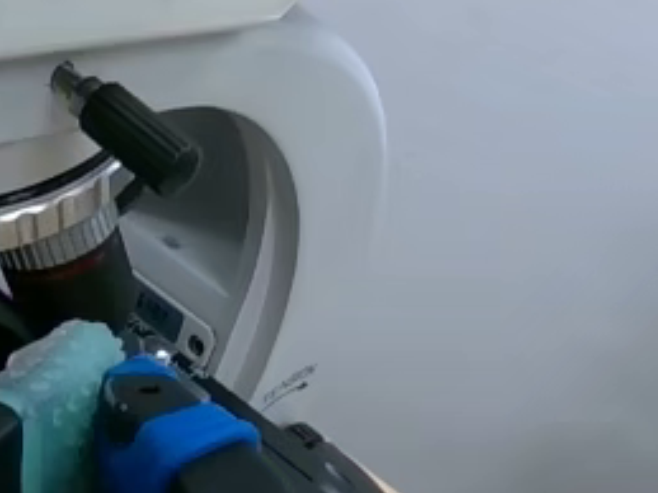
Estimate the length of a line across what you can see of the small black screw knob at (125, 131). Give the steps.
Physical size ≈ 2.5 cm
Edges: (53, 73), (187, 182)
Size in pixels = √((187 - 53)² + (182 - 73)²) = 173 px
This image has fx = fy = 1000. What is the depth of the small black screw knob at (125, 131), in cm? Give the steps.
Depth = focal length × physical size / size in pixels = 1000 × 2.5 / 173 = 14.5 cm
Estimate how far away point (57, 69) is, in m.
0.140
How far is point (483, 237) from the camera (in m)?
1.208
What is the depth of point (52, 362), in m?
0.122
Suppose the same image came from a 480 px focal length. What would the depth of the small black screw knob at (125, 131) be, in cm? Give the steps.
Depth = focal length × physical size / size in pixels = 480 × 2.5 / 173 = 6.9 cm
